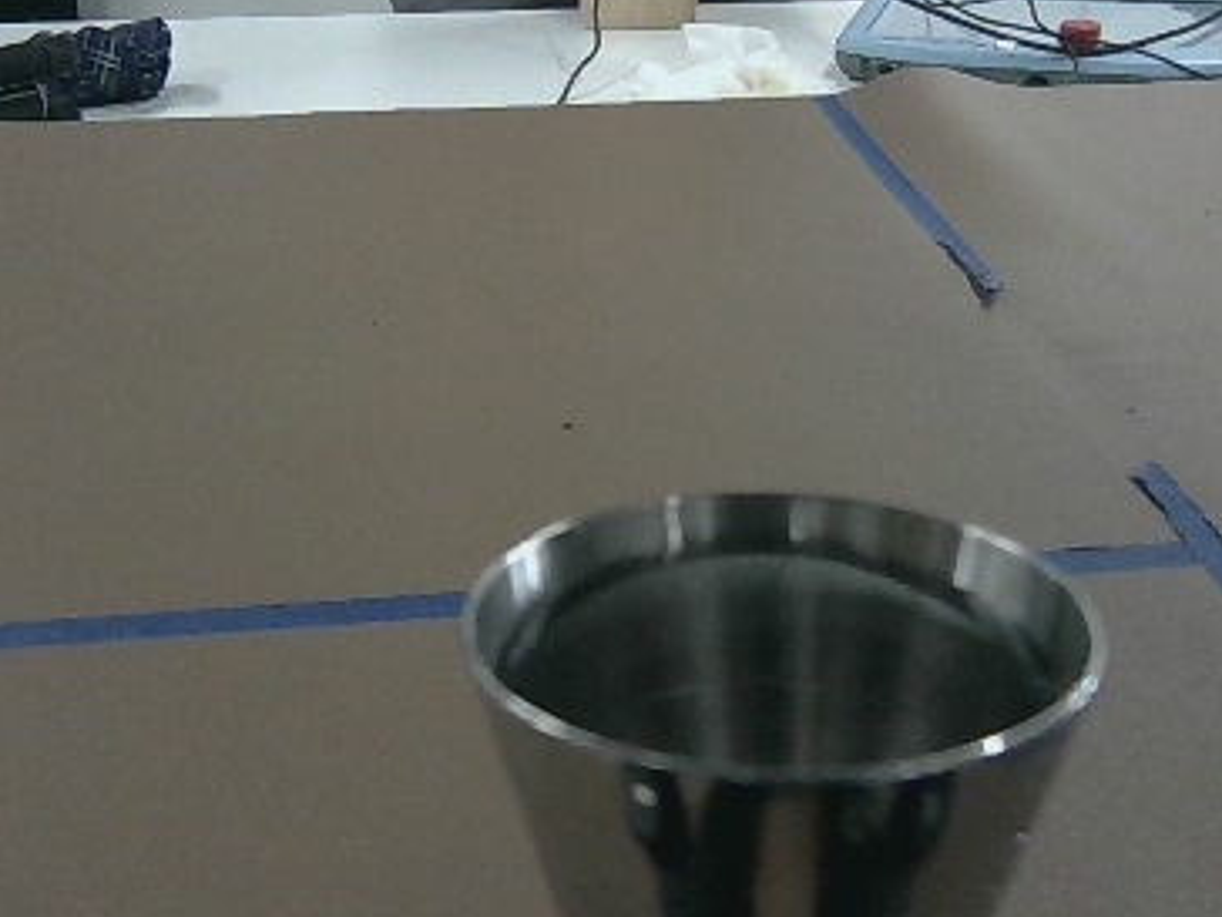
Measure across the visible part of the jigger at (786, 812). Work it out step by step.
Real size ≈ 4.9 cm
Edge pixels: (525, 812), (1032, 812)
Size in pixels = 1032 - 525 = 507 px
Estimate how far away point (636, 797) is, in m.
0.14
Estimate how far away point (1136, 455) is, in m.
0.41
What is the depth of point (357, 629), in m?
0.34
